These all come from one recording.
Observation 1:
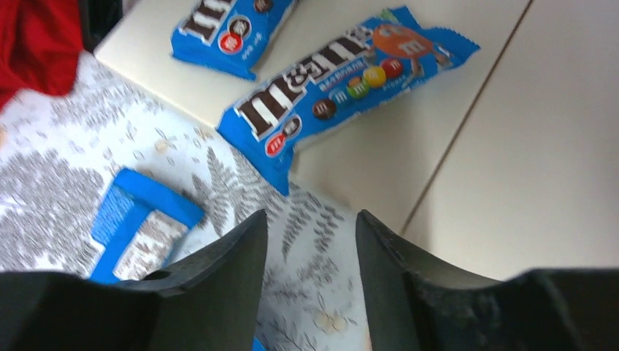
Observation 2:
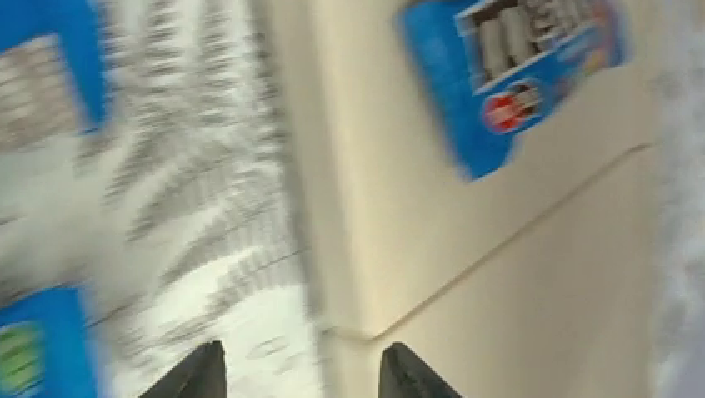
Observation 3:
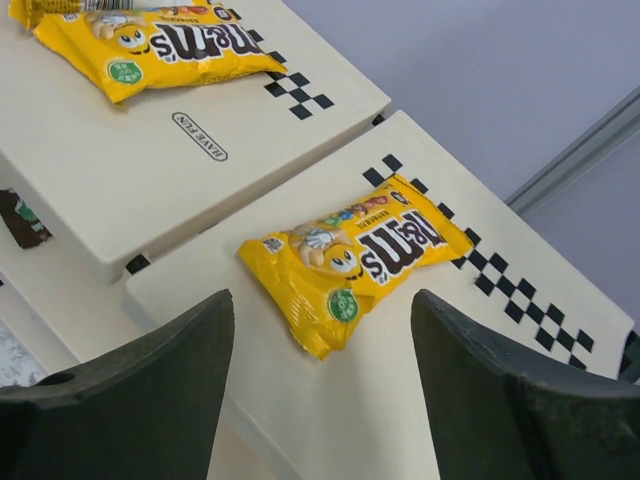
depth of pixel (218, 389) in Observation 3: 12.5 centimeters
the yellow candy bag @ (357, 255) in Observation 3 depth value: 20.7 centimeters
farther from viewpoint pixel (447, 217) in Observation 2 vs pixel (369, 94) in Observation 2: Pixel (447, 217) in Observation 2
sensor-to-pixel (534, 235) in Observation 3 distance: 30.8 centimeters
